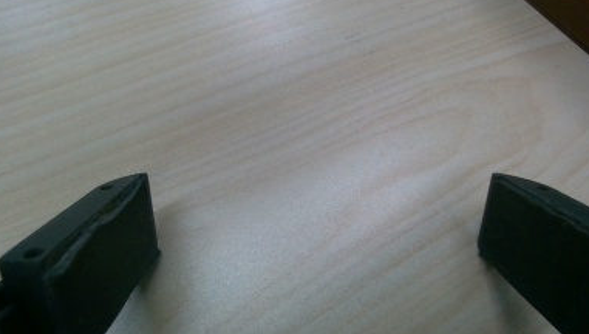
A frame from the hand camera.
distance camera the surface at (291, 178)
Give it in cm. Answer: about 10.7 centimetres
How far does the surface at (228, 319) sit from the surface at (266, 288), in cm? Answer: about 1.3 centimetres
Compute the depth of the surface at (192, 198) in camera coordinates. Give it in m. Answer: about 0.103 metres
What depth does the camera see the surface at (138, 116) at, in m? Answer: about 0.116 metres
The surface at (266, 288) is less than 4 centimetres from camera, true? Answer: no
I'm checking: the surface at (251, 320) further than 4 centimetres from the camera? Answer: yes
